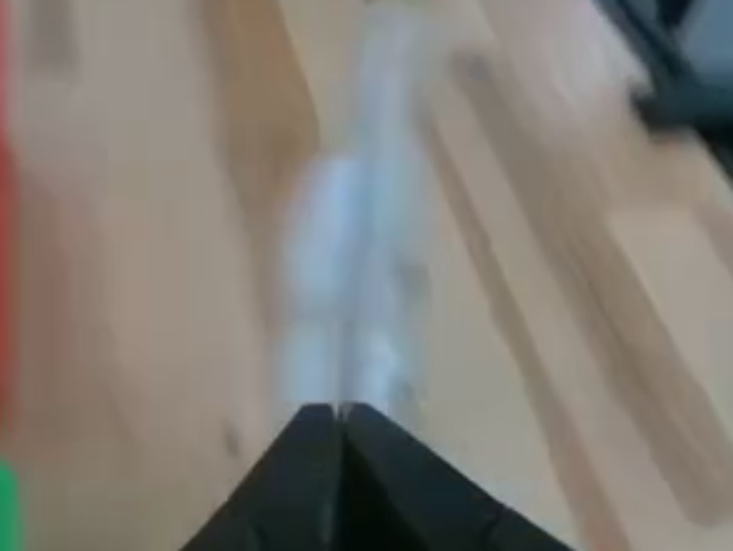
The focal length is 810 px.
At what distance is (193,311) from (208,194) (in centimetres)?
5.2

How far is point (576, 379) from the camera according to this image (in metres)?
0.26

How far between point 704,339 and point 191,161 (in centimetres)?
18.6

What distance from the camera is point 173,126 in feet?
1.02

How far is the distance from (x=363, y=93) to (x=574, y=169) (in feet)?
0.28

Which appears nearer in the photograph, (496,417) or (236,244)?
(496,417)

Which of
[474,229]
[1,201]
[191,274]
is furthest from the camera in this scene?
[474,229]

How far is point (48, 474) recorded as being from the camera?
0.715 feet

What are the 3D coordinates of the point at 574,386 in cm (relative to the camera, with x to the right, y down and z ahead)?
(6.2, 3.4, 25.5)

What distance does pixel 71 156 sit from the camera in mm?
294

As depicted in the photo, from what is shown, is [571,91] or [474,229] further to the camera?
[571,91]

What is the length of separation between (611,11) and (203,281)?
23.3 centimetres

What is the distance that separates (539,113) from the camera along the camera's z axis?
1.089 ft

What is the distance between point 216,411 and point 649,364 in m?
0.14

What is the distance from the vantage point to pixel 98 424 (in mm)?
229

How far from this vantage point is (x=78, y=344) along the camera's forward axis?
0.805ft

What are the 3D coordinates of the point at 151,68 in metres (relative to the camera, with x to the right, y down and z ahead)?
(-0.090, -0.085, 0.330)

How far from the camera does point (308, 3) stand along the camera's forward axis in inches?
14.39

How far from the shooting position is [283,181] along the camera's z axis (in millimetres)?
297

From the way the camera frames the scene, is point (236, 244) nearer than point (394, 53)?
Yes

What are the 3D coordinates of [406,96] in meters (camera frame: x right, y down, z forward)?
(0.015, -0.071, 0.331)

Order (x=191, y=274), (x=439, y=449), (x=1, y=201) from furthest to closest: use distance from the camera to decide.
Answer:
(x=191, y=274)
(x=439, y=449)
(x=1, y=201)

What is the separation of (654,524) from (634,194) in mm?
127
